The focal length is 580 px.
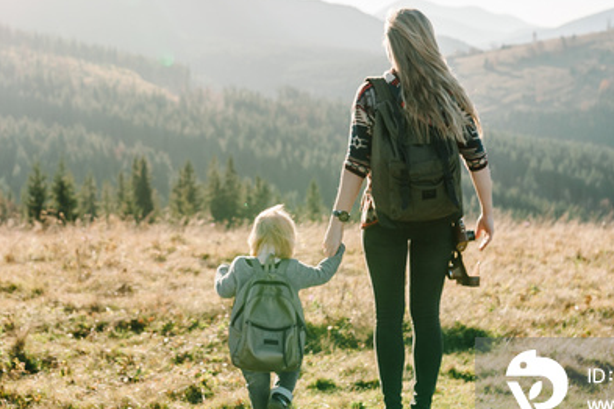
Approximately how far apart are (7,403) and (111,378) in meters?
1.05

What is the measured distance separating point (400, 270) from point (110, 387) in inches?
125

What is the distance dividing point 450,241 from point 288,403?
1.50 metres

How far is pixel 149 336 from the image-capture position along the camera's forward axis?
6.67 meters

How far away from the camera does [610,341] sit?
6177 millimetres

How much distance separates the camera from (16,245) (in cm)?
916

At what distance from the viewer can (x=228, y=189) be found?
47948mm

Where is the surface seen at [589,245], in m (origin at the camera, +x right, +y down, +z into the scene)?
(4.19, 0.59, 9.54)

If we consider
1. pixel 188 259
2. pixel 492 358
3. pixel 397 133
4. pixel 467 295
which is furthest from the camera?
pixel 188 259

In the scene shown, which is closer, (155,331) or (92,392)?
(92,392)

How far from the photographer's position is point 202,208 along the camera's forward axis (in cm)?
4874

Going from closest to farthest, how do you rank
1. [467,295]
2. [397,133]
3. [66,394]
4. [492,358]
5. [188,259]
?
[397,133] → [66,394] → [492,358] → [467,295] → [188,259]

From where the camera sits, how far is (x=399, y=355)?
13.4ft

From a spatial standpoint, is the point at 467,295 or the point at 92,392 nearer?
the point at 92,392

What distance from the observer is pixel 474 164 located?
387cm

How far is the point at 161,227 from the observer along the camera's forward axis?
37.9 ft

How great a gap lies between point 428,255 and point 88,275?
19.1ft

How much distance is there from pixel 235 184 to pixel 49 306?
138 ft

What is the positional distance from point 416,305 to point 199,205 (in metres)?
46.1

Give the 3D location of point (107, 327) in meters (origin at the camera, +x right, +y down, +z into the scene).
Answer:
(-2.35, 1.44, 6.75)

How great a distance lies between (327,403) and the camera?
5034 millimetres

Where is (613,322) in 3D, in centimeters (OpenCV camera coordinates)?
(311, 119, 666)
